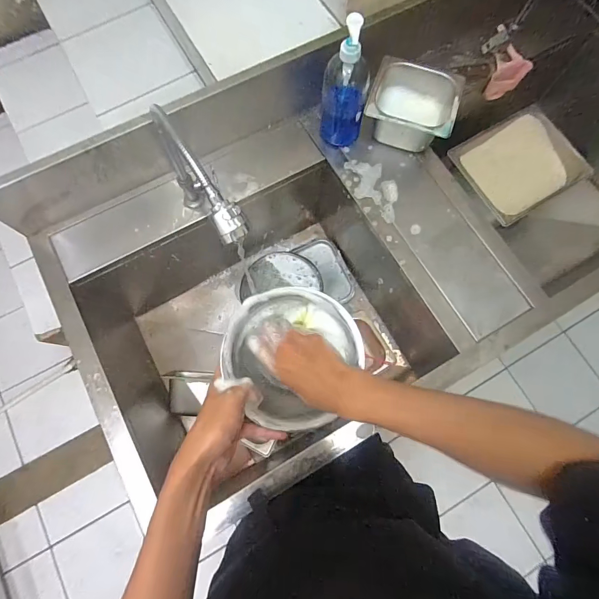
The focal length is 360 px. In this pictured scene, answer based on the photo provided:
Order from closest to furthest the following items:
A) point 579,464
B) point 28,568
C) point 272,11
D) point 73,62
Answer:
1. point 579,464
2. point 272,11
3. point 73,62
4. point 28,568

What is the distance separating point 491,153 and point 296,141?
2.314 feet

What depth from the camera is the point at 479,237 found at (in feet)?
2.548

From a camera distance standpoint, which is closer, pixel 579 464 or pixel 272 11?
pixel 579 464

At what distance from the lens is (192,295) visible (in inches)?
41.21

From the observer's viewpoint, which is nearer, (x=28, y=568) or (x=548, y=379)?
(x=28, y=568)

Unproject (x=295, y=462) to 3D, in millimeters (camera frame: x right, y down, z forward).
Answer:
(-6, 291, 642)

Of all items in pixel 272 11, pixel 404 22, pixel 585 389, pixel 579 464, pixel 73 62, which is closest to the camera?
pixel 579 464

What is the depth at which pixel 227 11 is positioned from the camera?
2.691 ft

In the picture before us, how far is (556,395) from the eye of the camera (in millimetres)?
1667

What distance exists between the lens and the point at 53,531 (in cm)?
134.4

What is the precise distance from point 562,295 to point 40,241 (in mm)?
1097

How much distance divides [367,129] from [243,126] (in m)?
0.287

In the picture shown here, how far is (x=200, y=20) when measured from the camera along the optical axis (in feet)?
2.701

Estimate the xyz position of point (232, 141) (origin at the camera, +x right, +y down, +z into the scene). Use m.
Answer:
(-0.154, -0.365, 0.832)

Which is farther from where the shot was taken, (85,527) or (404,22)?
(85,527)

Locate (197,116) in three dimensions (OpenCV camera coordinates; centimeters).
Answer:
(-21.5, -38.7, 76.2)

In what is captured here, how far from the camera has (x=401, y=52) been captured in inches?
39.99

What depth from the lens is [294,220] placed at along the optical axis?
1082 millimetres

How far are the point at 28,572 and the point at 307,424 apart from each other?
5.064 ft

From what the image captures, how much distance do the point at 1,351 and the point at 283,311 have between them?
1655 mm

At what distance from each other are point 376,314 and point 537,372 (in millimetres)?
1175

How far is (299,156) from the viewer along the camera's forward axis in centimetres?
82.9
